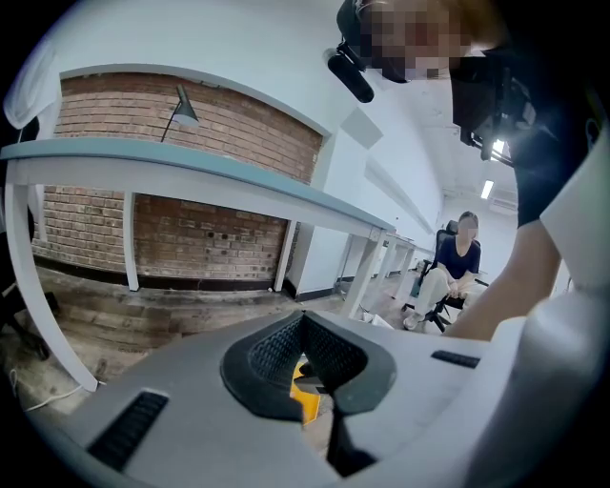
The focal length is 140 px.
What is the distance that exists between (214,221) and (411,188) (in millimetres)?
2720

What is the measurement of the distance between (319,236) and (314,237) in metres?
0.05

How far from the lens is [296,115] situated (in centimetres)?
83.6

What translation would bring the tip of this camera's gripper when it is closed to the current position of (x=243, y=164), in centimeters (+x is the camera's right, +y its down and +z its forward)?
(-9.4, -16.4, 7.6)

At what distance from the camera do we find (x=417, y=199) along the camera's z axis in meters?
2.25

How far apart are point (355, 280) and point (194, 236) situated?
3.172 ft

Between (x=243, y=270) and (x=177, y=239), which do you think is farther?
(x=243, y=270)

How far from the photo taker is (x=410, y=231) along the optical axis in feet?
8.89

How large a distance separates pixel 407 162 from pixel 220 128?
2396mm

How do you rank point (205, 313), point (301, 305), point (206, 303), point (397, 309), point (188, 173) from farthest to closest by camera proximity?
point (397, 309), point (301, 305), point (206, 303), point (205, 313), point (188, 173)

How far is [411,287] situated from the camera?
2.20m

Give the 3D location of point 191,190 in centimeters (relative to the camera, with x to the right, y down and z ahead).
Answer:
(-16.8, -7.6, 17.8)

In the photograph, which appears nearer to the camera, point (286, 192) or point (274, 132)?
point (286, 192)

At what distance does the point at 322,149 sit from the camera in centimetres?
107.4

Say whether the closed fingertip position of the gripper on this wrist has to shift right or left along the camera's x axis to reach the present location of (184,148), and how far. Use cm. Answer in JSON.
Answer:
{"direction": "left", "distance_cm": 16.3}

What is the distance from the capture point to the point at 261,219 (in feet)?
3.32

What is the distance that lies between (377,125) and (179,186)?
55.33 inches

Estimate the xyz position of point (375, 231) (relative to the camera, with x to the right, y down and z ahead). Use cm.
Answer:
(25.2, -3.2, 47.1)

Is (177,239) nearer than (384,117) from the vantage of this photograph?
Yes

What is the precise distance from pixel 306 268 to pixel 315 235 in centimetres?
26.3

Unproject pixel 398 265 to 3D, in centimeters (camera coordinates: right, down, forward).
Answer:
(224.3, 58.9, 297.6)

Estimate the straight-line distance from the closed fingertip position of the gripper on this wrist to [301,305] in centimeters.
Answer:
108.1

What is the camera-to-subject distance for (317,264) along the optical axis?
1161 mm

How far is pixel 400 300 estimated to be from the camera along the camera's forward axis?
5.211 ft

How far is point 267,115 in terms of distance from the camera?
809mm

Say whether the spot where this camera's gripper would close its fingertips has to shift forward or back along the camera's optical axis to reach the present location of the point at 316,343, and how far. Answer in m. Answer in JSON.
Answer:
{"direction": "back", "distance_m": 0.024}

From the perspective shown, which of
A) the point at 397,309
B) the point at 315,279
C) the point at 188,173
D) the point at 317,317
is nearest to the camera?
the point at 317,317
